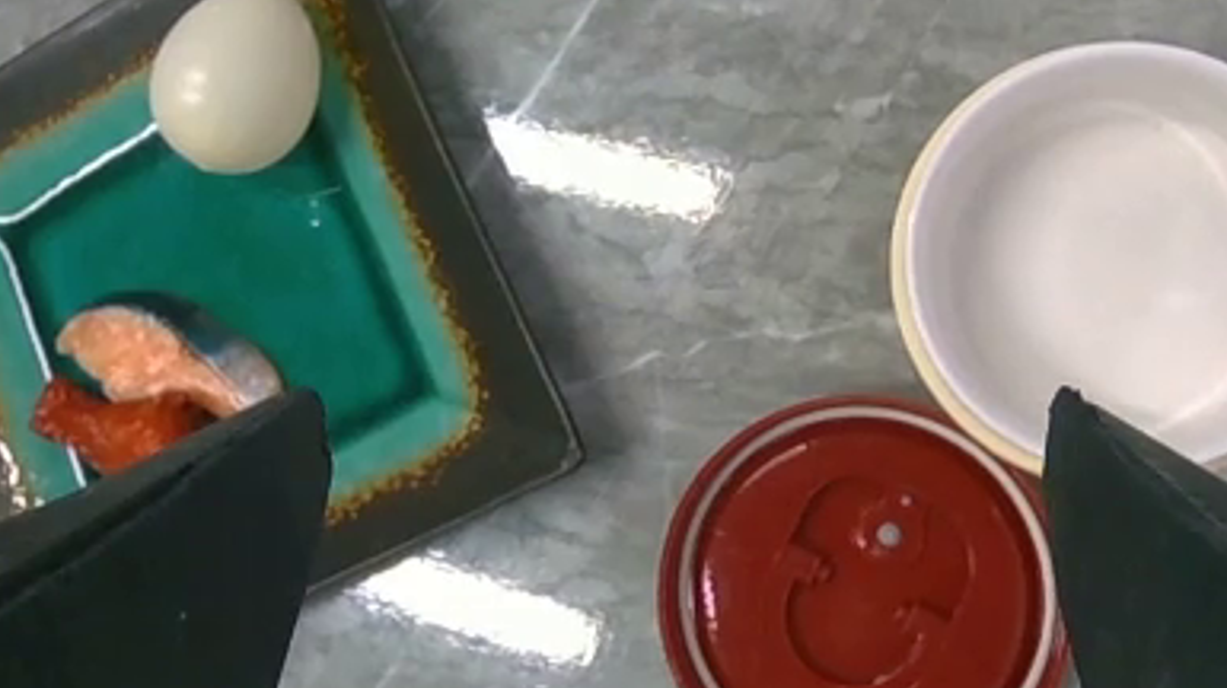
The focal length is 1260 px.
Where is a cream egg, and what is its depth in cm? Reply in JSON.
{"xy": [240, 62], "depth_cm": 37.2}
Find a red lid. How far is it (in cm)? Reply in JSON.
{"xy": [858, 603], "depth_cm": 36.8}
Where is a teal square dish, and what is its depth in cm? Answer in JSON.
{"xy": [30, 199], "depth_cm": 42.3}
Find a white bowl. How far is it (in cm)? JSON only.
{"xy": [1126, 227], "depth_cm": 35.1}
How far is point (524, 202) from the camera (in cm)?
40.3
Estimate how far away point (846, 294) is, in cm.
38.2
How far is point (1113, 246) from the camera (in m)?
0.35
